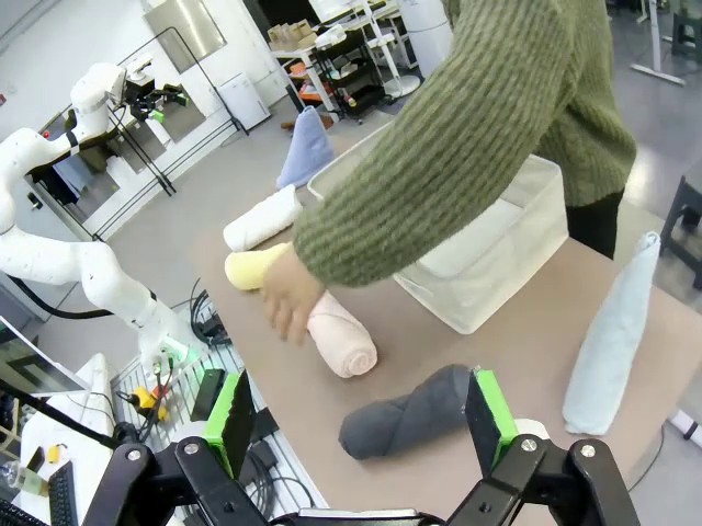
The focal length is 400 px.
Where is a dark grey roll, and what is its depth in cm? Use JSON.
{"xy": [386, 427], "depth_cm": 49.1}
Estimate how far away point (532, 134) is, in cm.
33.1
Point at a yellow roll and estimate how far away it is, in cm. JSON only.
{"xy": [245, 267], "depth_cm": 84.4}
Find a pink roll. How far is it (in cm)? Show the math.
Location: (344, 344)
Opposite edges: (322, 357), (357, 321)
Span in the image = √((357 − 322)² + (357 − 321)²) = 50 px
True span ≈ 8.1 cm
Depth = focal length × true span / span in the image = 400 × 8.1 / 50 = 64.8 cm
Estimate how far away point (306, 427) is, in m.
0.619
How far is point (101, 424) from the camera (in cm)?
92.4
